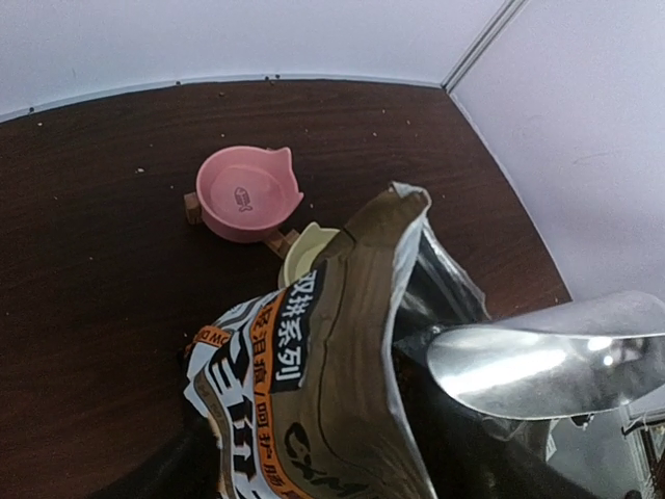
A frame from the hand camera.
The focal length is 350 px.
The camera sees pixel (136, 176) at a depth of 0.413 meters.
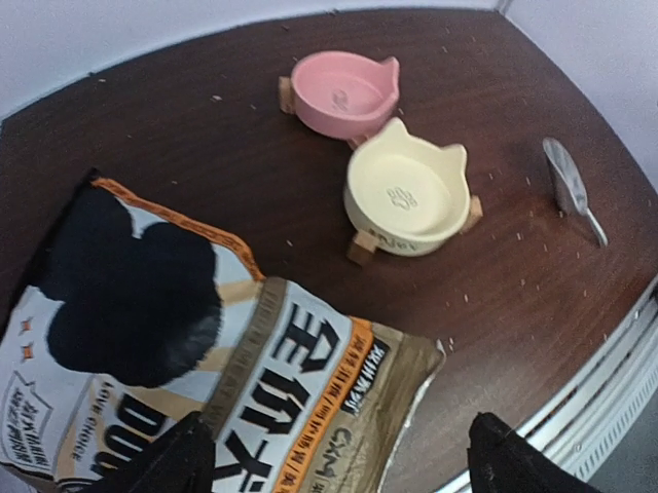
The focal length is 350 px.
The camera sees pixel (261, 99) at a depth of 0.418 meters.
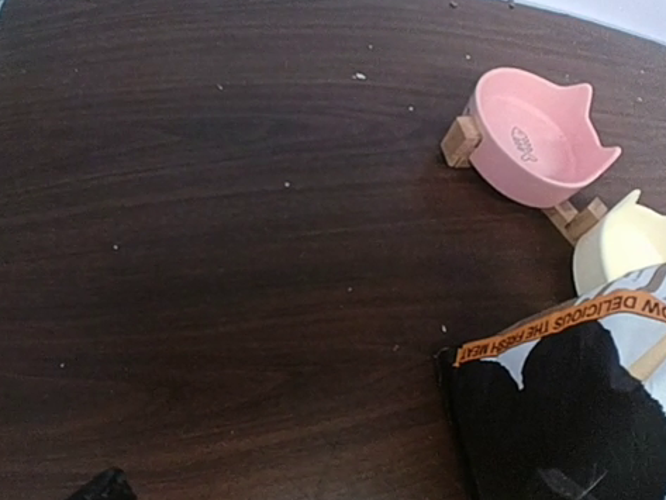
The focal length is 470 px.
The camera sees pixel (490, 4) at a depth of 0.535 meters.
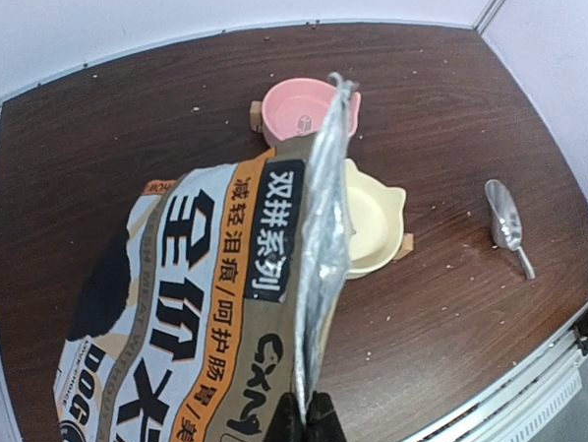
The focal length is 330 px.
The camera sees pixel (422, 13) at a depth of 0.654 meters.
